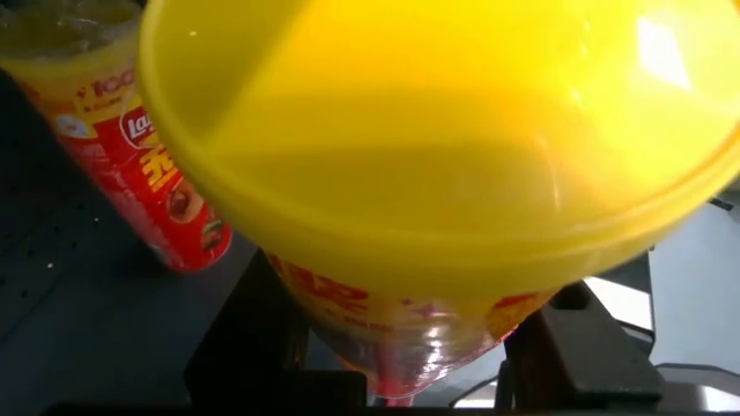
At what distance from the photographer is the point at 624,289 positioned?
0.322m

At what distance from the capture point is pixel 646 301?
0.319 m

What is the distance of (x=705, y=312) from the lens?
0.326 meters

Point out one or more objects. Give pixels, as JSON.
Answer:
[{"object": "yellow lid", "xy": [439, 139]}]
